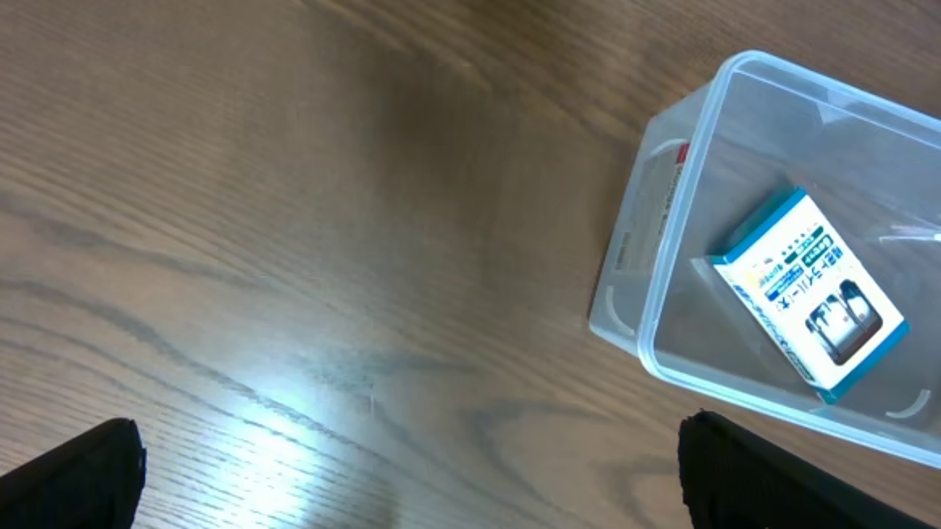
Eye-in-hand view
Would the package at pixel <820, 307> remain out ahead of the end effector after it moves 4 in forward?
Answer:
yep
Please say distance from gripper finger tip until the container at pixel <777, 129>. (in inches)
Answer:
15.2
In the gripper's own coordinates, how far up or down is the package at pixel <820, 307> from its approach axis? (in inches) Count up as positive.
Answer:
-4.6
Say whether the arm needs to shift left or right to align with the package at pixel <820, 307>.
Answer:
right
